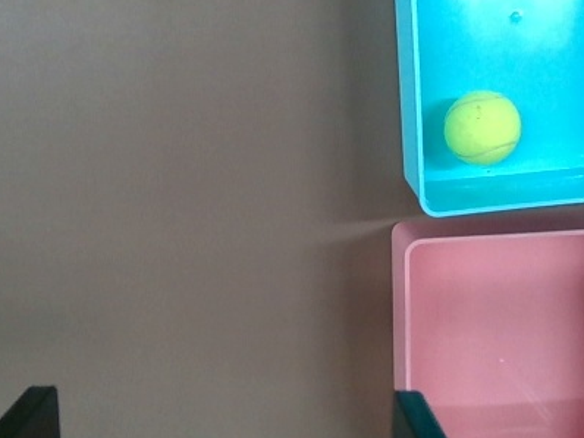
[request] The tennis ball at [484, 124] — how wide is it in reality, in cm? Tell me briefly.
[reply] To grasp the tennis ball at [484, 124], the gripper must open about 6.3 cm.
